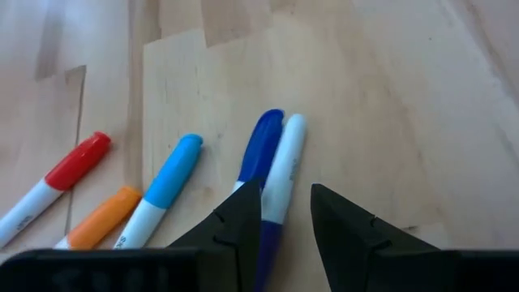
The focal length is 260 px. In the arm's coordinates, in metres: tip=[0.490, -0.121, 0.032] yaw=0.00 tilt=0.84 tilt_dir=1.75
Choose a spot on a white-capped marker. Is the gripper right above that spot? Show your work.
White-capped marker: at (285, 158)
Spot straight below the gripper: (286, 196)
Gap right in the picture ≈ 0.000 m
Gap up in the picture ≈ 0.017 m
Picture right, in the arm's axes = (cos(yaw), sin(yaw)) = (cos(0.00), sin(0.00)) = (1.000, 0.000)
Picture up, in the arm's axes = (-sin(yaw), cos(yaw)) = (0.000, 1.000)
Move = gap right × picture right + gap up × picture up = 0.000 × (1.000, 0.000) + 0.017 × (0.000, 1.000) = (0.000, 0.017) m
Goal = tip + move = (0.490, -0.121) + (0.000, 0.017) = (0.490, -0.104) m
Distance to move = √(0.000² + 0.017²) = 0.017 m
Lined up (within 0.02 m)? 0.017 < 0.02, so yes
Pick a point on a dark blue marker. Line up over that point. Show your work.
Dark blue marker: at (261, 142)
Spot straight below the gripper: (286, 196)
Gap right in the picture ≈ -0.011 m
Gap up in the picture ≈ 0.026 m
Picture right, in the arm's axes = (cos(yaw), sin(yaw)) = (cos(0.00), sin(0.00)) = (1.000, 0.000)
Picture up, in the arm's axes = (-sin(yaw), cos(yaw)) = (0.000, 1.000)
Move = gap right × picture right + gap up × picture up = -0.011 × (1.000, 0.000) + 0.026 × (0.000, 1.000) = (-0.011, 0.026) m
Goal = tip + move = (0.490, -0.121) + (-0.011, 0.026) = (0.479, -0.095) m
Distance to move = √((-0.011)² + 0.026²) = 0.028 m
Already lined up (within 0.02 m)? 0.028 ≥ 0.02, so no
